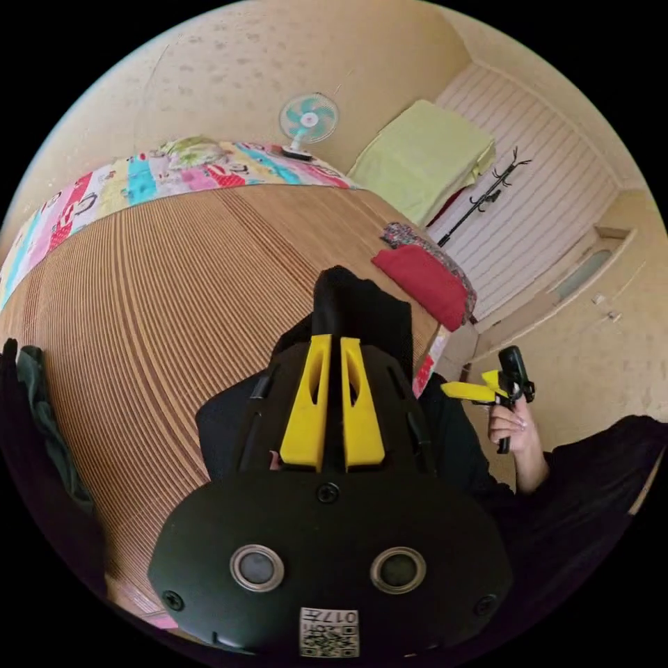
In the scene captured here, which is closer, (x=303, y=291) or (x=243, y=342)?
(x=243, y=342)

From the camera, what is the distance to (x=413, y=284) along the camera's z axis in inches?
23.02

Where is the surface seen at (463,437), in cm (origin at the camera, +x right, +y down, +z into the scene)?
(30.8, 23.3, 38.6)

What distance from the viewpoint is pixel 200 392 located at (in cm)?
22.4

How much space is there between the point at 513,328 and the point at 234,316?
2.24 m

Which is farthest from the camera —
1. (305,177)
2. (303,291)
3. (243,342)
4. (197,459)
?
(305,177)

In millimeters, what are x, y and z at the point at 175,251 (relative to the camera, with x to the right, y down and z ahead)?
(-328, -183, 296)

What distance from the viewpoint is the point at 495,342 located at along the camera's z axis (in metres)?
1.57

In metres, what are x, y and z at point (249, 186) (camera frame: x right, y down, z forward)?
(-0.308, -0.546, 0.528)

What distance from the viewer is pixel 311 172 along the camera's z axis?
32.16 inches

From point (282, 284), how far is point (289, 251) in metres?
0.12

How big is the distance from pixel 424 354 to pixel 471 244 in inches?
85.32

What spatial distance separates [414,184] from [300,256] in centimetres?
177.6

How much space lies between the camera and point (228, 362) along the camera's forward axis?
0.26 metres

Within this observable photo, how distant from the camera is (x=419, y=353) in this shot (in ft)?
1.53

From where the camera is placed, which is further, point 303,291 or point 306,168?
point 306,168

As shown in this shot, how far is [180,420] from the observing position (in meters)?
0.20

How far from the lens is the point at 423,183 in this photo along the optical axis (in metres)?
1.36

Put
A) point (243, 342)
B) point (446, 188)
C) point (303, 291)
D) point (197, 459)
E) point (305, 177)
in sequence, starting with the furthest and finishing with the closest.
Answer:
1. point (446, 188)
2. point (305, 177)
3. point (303, 291)
4. point (243, 342)
5. point (197, 459)

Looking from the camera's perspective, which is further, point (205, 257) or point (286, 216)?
point (286, 216)

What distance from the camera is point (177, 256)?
294mm

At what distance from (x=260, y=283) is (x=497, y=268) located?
250.3 cm

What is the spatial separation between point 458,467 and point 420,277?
553 millimetres
